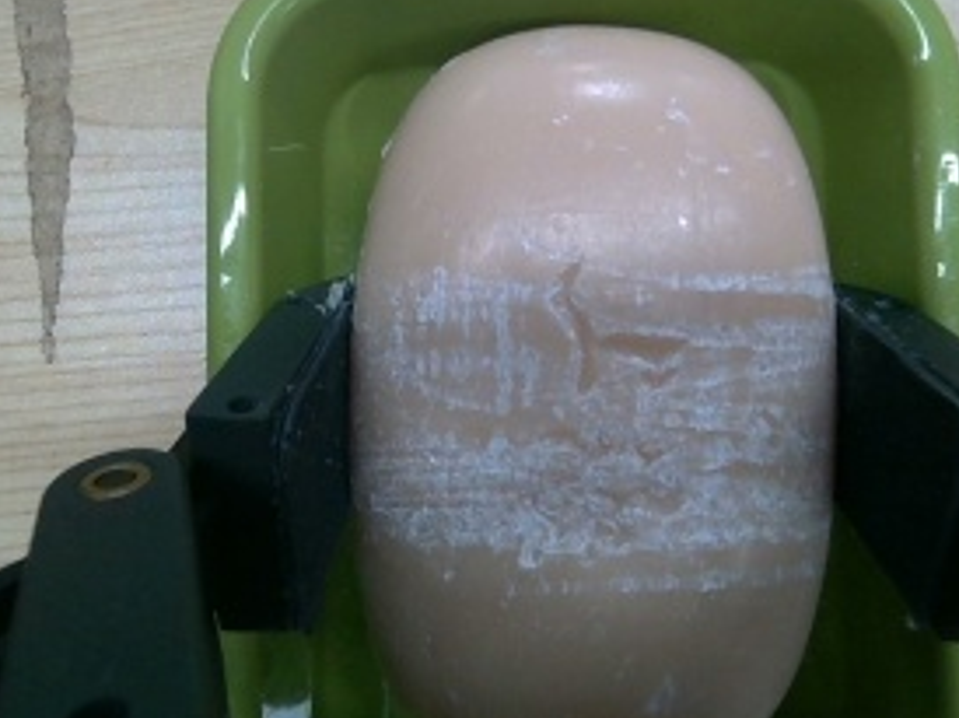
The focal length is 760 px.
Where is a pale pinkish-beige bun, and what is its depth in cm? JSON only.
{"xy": [593, 316], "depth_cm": 7.4}
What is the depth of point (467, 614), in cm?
7.8
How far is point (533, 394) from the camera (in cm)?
7.5
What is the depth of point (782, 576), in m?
0.079
